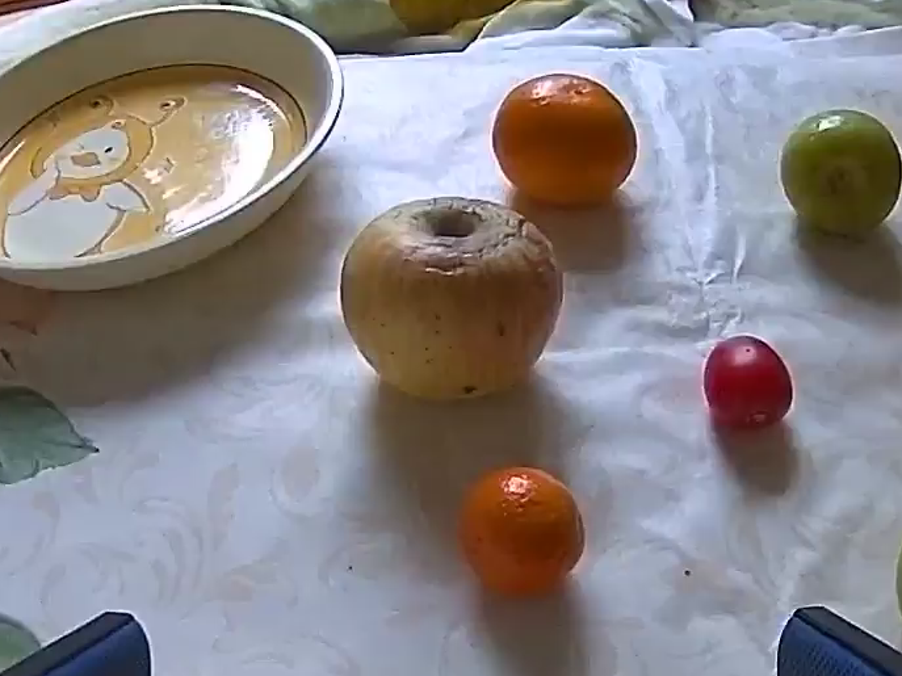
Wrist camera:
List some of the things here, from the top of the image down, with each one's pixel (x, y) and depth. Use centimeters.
green apple: [840, 169]; 36.0 cm
yellow red apple: [444, 297]; 28.9 cm
red cherry tomato: [747, 385]; 31.2 cm

